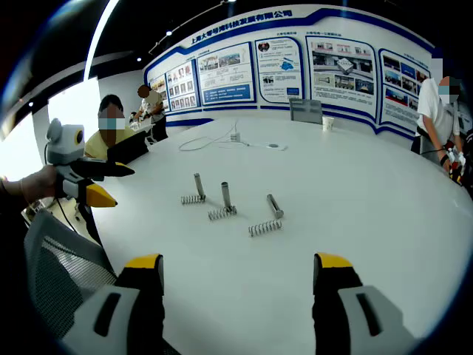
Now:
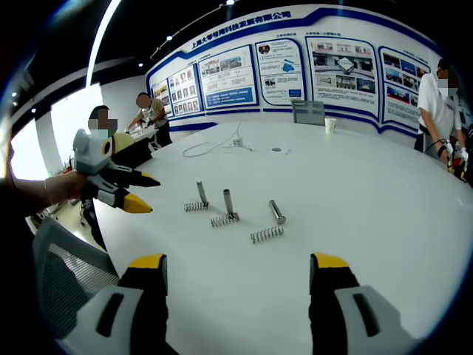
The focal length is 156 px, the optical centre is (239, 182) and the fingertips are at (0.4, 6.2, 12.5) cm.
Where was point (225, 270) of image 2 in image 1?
[223, 264]
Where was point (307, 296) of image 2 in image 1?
[310, 296]
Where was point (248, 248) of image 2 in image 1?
[246, 243]
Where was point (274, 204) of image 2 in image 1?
[271, 198]
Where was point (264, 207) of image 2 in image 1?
[262, 201]
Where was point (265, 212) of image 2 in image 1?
[263, 206]
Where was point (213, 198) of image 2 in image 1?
[211, 191]
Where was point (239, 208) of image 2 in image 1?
[236, 201]
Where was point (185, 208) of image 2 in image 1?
[181, 201]
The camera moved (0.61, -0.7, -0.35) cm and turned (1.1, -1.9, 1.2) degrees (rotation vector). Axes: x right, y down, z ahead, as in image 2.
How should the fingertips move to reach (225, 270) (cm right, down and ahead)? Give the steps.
Same point in image 1: (223, 264)
Lens distortion: too large to triangulate
Depth by eye ≈ 19.4 cm
Right of the camera ≈ -1.9 cm
Down from the camera ≈ 12.3 cm
From the fingertips = (right, down, depth) - fingertips = (-1.9, 12.3, 19.4) - (0.4, 6.2, 12.5) = (-2.3, 6.1, 6.9) cm
If I closed now, would that point be between the fingertips? no
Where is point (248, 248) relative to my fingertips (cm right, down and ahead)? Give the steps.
Same point in image 1: (246, 243)
Lens distortion: small
With the camera's turn undone = (246, 243) rotated by (-1.1, 1.9, -1.2) degrees = (253, 246)
Shift in x = 253 - 248 = 5 px, too small to triangulate
Depth by eye ≈ 22.3 cm
Right of the camera ≈ 1.4 cm
Down from the camera ≈ 10.1 cm
From the fingertips = (right, down, depth) - fingertips = (1.4, 10.1, 22.3) - (0.4, 6.2, 12.5) = (1.0, 3.9, 9.8) cm
If I closed now, would that point be between the fingertips? no
